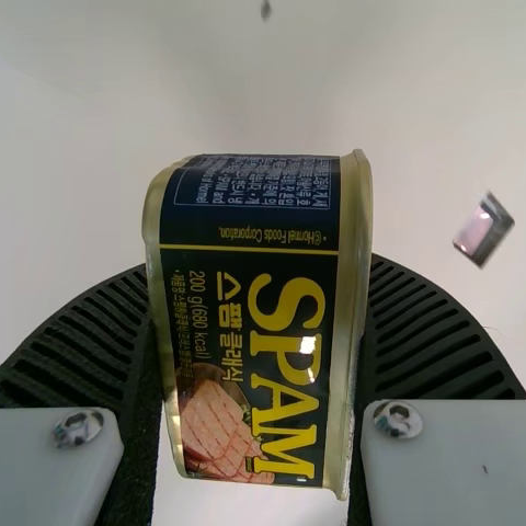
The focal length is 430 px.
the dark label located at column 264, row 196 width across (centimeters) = 4
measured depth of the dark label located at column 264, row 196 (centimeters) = 9
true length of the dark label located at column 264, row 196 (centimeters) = 9
